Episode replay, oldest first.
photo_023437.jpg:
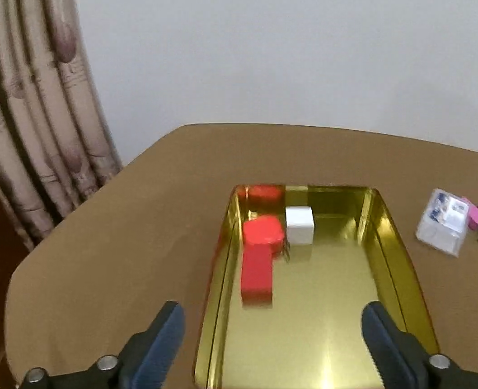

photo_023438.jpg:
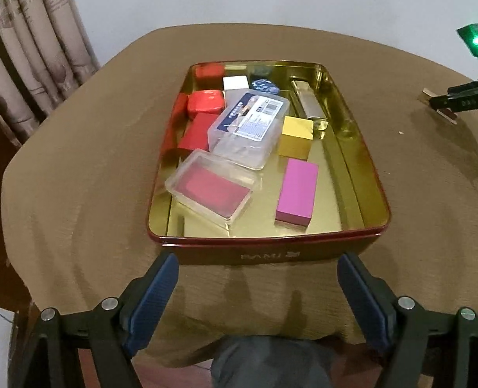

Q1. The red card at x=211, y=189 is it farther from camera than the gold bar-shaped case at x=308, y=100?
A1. No

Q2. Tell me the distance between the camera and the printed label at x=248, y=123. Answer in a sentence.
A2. The depth is 21.9 cm.

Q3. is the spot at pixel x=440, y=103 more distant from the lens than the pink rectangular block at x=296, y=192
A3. Yes

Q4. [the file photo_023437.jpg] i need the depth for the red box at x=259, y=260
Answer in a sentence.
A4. It's about 30.1 cm away.

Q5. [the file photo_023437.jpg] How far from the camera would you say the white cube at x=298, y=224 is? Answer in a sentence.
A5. It's 32.3 cm away.

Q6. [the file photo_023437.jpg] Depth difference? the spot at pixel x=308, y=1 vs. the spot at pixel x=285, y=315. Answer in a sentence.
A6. The spot at pixel x=308, y=1 sits 22.6 cm further back.

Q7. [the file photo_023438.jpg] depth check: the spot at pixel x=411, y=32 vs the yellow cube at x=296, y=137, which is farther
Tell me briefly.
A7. The spot at pixel x=411, y=32.

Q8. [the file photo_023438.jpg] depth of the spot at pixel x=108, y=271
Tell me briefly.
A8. Roughly 19.1 cm.

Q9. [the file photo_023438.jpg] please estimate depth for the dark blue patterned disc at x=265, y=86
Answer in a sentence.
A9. It's roughly 27.1 cm from the lens.

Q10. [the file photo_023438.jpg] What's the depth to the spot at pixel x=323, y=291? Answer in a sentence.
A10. I'd say 16.9 cm.

